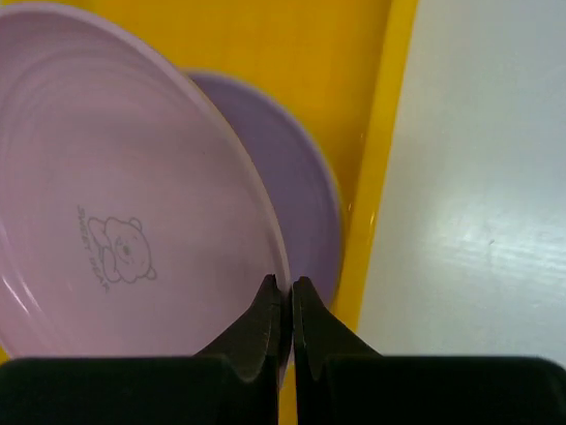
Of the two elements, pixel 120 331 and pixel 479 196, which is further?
pixel 479 196

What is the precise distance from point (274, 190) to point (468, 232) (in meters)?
0.119

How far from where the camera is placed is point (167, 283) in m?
0.162

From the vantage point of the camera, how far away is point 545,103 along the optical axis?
0.229 m

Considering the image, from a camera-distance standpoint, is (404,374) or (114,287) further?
(114,287)

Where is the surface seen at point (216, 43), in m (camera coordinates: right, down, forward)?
(-0.045, -0.116, 0.284)

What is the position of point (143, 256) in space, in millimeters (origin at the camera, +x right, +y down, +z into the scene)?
(-56, 18, 163)

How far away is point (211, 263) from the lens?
15.1cm

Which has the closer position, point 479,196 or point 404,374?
point 404,374

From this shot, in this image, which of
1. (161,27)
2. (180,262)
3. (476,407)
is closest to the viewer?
(476,407)

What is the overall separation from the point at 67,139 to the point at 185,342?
93mm

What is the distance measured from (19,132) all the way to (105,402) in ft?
0.557

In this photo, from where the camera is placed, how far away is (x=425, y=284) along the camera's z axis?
0.811ft

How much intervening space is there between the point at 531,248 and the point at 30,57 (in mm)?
259

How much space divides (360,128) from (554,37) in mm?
119

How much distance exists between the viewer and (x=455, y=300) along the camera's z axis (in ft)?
0.794

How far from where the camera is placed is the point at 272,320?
0.100 meters

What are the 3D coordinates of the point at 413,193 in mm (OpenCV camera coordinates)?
(80, -11, 249)

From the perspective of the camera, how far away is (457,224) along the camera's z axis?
0.242 m

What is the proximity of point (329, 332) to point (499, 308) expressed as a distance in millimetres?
189

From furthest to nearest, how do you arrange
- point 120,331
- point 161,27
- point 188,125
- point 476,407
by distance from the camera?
point 161,27 → point 120,331 → point 188,125 → point 476,407

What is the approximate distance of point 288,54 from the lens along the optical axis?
27.0 centimetres

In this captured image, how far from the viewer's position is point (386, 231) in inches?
9.99
